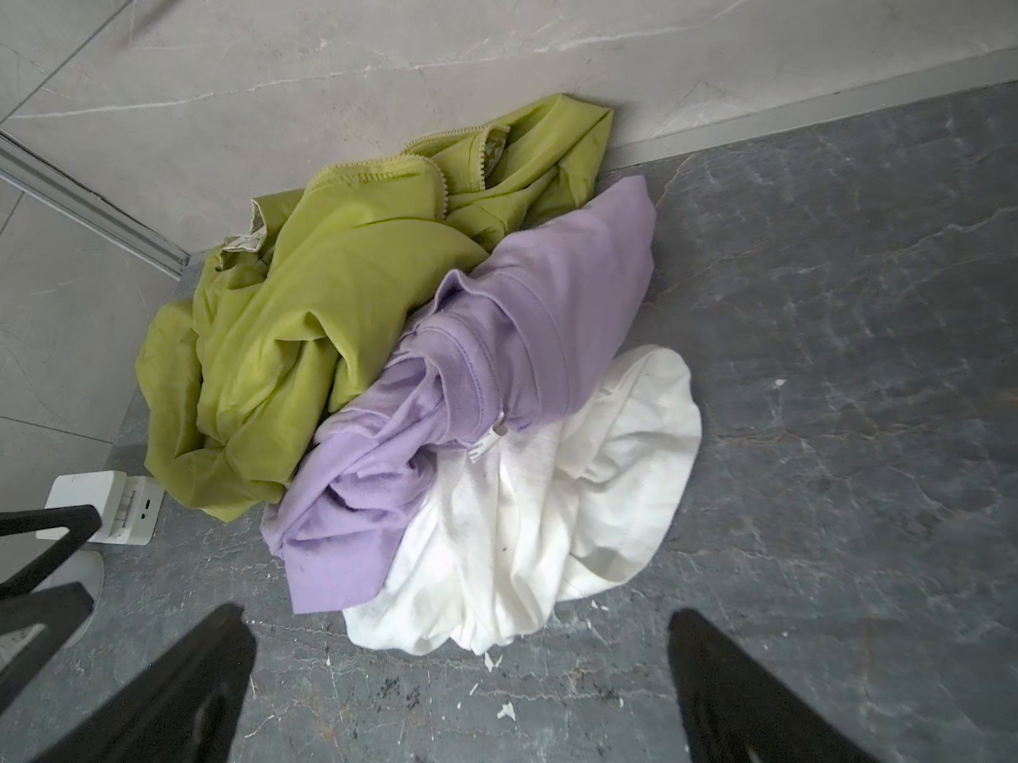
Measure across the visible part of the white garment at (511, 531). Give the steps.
Actual span ≈ 23.8 cm
Endpoints: (346, 626), (701, 424)
Span in the image = √((701 − 346)² + (626 − 424)²) = 408 px
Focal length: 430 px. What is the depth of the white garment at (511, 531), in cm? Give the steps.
Depth = focal length × actual span / span in the image = 430 × 23.8 / 408 = 25.1 cm
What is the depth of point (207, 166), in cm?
49.5
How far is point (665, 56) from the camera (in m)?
0.288
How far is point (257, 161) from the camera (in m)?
0.467
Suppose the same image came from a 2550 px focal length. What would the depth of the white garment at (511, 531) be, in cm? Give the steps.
Depth = focal length × actual span / span in the image = 2550 × 23.8 / 408 = 148.8 cm
